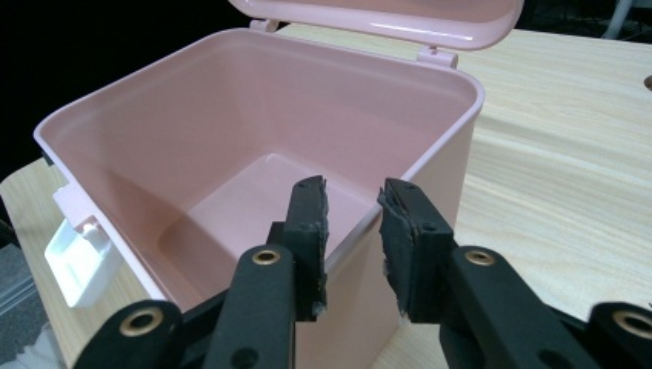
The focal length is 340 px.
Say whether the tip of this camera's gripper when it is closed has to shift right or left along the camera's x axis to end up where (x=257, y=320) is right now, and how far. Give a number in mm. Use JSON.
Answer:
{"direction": "left", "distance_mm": 20}

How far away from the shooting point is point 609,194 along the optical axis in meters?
0.25

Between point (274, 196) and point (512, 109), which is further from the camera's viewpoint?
point (512, 109)

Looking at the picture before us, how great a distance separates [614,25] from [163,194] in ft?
5.64

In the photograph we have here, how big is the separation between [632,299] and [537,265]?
0.159 ft

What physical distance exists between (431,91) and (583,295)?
0.15 m

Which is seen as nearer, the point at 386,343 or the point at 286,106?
the point at 386,343

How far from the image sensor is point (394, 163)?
0.753ft

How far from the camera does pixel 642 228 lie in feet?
0.73

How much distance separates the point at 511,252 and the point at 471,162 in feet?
0.31

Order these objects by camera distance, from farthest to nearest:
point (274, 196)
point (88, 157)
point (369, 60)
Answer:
point (274, 196), point (88, 157), point (369, 60)

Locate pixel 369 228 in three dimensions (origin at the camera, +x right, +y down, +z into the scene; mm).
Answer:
(12, 12, 92)

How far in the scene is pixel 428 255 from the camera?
0.07 m

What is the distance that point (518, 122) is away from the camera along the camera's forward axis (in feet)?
1.05

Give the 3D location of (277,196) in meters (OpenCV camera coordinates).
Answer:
(-0.042, 0.011, 0.295)

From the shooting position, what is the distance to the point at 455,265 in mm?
68

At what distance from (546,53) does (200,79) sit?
39.8 cm

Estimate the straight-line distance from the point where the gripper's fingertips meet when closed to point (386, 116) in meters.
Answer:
0.11

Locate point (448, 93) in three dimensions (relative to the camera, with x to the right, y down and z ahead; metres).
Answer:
(0.062, -0.046, 0.169)

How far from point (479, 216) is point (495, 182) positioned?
0.04 metres

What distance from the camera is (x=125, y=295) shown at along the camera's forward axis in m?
0.25

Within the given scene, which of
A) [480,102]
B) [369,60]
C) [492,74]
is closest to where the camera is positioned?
[480,102]

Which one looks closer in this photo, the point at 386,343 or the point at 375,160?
the point at 386,343

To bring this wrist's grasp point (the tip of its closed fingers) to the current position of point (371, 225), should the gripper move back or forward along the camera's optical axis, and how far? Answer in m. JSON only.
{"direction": "back", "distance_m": 0.020}

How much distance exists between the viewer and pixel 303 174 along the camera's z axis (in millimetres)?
309

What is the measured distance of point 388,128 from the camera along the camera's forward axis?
0.702ft

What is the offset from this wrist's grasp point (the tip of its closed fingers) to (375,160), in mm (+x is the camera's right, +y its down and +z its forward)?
(28, -23, 129)
